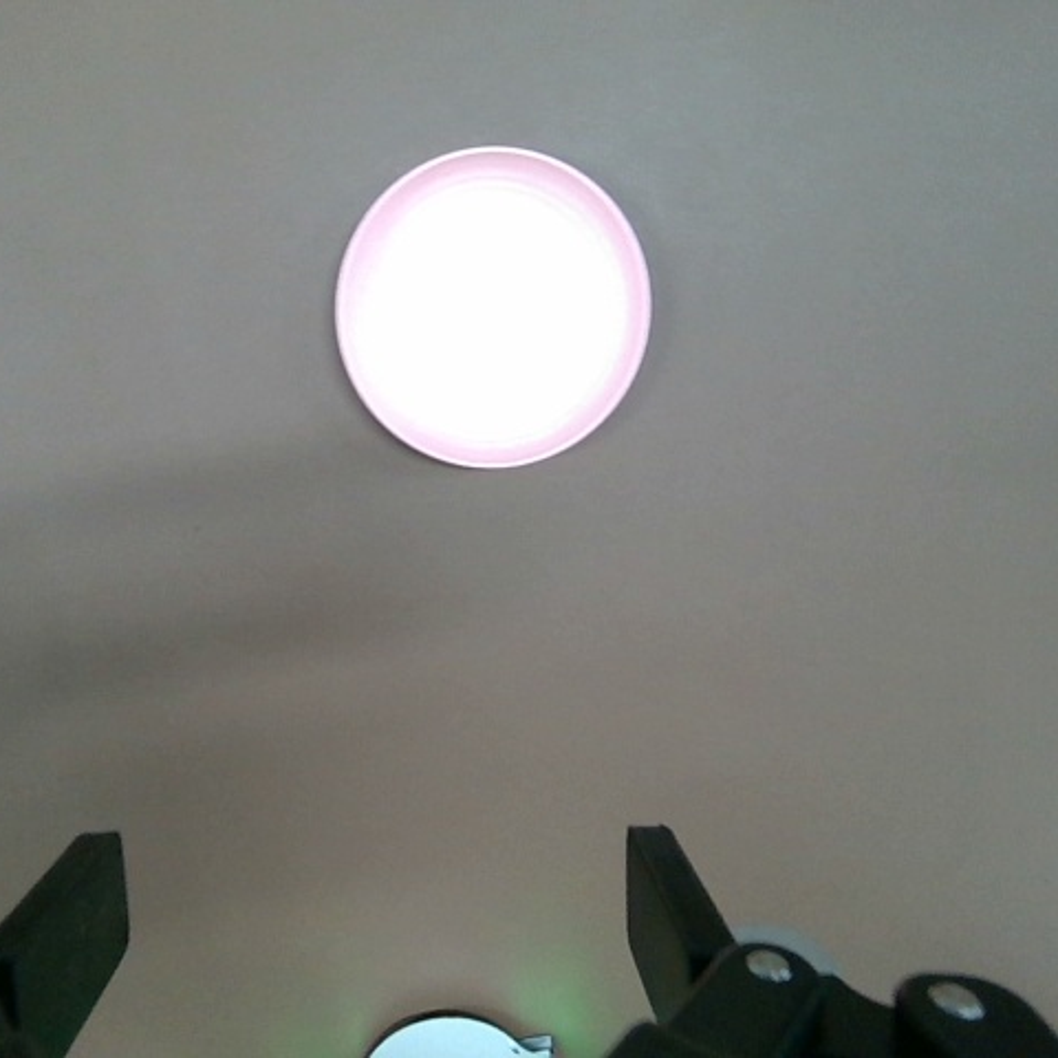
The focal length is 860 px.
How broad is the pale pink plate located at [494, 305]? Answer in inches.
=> around 7.9 in
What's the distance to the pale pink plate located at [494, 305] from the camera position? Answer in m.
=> around 0.552 m
